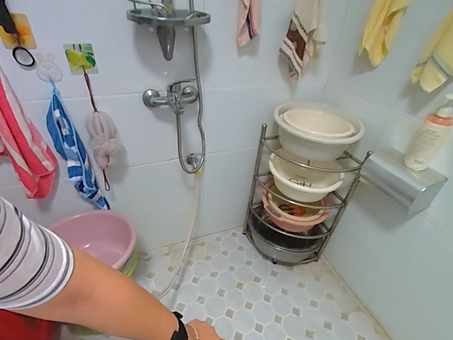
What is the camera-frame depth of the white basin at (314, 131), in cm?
101.6
